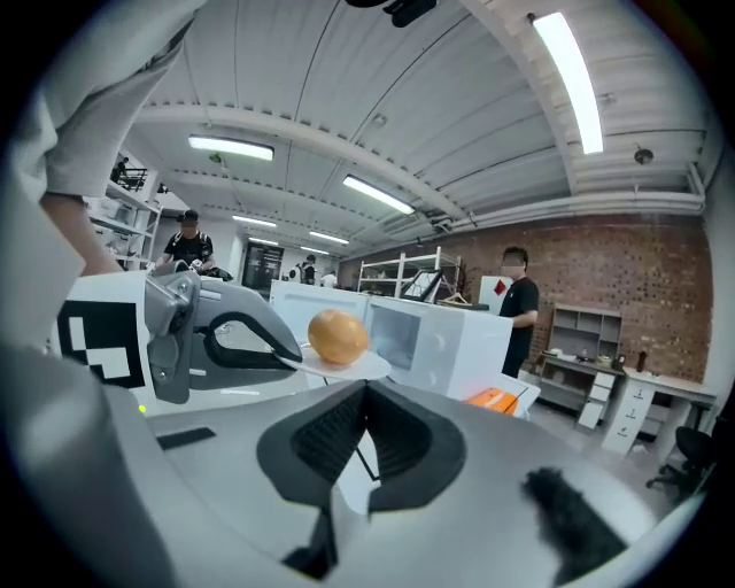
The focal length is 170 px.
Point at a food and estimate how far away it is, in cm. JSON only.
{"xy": [338, 335], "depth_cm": 16.5}
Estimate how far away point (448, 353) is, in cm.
30.7
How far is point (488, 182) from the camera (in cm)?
185.2
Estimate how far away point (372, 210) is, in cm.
340.8
